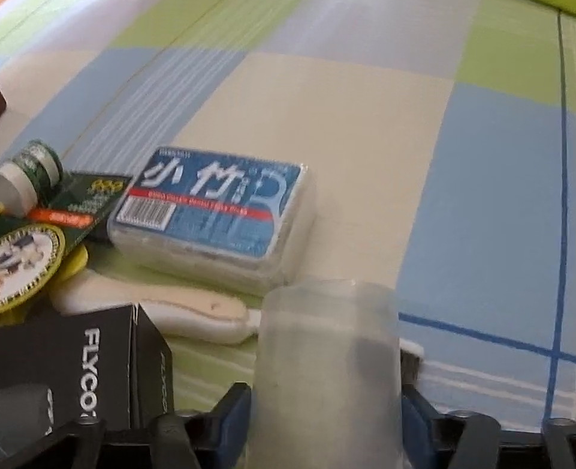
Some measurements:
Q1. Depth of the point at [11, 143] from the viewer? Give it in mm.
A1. 293 mm, roughly.

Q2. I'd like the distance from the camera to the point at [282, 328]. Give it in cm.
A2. It's roughly 13.0 cm from the lens.

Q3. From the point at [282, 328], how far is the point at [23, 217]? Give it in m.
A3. About 0.172 m apart.

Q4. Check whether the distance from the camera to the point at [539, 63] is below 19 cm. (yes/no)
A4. no

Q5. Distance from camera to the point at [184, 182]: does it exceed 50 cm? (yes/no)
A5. no

